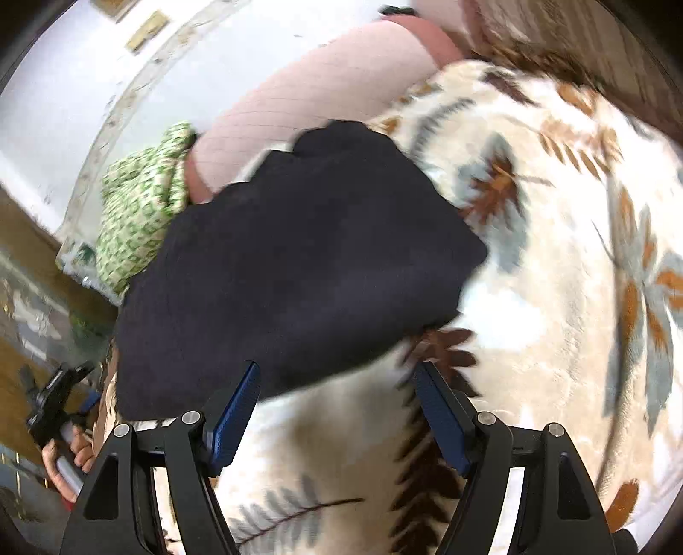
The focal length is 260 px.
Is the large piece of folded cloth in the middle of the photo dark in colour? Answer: Yes, the large folded cloth is black or very dark.
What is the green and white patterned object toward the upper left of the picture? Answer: It is a soft fabric item with a green and white pattern, which looks like a pillow or a bundled cloth.
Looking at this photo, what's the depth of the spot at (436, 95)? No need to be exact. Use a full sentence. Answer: The spot at (436, 95) is at a depth of 372 millimeters.
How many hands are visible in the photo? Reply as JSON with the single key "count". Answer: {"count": 1}
